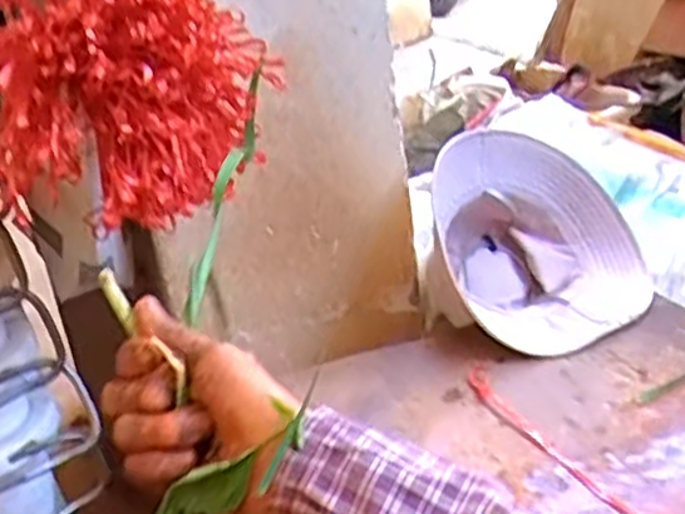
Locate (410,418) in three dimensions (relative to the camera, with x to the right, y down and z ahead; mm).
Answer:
(60, 140, 723)

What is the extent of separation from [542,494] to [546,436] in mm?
74

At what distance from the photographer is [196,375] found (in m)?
0.41

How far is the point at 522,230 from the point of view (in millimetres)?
1056

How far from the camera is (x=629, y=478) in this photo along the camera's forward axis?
61.7 cm

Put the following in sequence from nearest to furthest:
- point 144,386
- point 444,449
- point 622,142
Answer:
point 144,386
point 444,449
point 622,142

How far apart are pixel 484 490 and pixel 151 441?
15.8 cm

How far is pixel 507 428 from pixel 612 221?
0.48 meters

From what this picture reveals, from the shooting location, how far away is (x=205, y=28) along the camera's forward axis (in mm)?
636

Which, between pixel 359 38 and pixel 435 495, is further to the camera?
pixel 359 38

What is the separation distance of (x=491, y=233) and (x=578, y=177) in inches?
5.38

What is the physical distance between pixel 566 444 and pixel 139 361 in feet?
1.28

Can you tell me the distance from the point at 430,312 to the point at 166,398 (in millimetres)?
606

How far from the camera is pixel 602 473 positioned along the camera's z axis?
2.060ft

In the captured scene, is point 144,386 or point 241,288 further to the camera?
point 241,288

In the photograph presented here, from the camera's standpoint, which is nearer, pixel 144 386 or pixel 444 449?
pixel 144 386

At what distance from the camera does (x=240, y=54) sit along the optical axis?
26.93 inches

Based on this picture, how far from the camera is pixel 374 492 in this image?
361 millimetres

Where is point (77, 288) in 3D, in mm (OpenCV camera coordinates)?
(-273, 33, 859)

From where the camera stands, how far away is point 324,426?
38.5cm

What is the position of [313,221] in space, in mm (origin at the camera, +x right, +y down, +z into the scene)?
(-32, -39, 902)

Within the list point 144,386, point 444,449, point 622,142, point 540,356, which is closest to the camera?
point 144,386

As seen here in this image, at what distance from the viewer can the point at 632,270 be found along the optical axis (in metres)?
1.03
